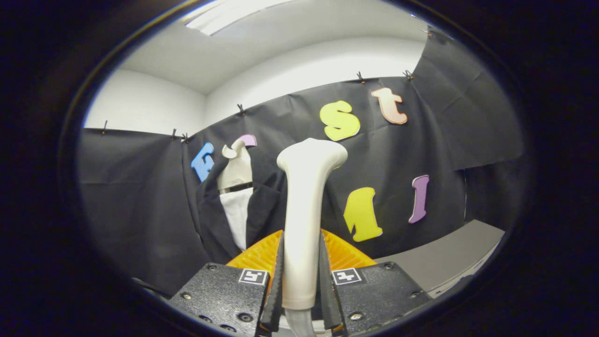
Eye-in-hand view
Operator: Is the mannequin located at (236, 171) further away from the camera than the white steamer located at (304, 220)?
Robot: yes
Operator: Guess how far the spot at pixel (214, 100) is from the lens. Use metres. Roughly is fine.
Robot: I'd estimate 1.59 m.
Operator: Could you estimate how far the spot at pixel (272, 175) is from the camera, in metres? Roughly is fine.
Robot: I'd say 0.31 m.
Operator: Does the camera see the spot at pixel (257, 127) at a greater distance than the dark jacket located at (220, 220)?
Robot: yes
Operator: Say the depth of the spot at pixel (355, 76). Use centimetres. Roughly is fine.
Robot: 83 cm from the camera.
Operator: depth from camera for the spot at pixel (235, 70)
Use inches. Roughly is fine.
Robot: Depth: 59 in.
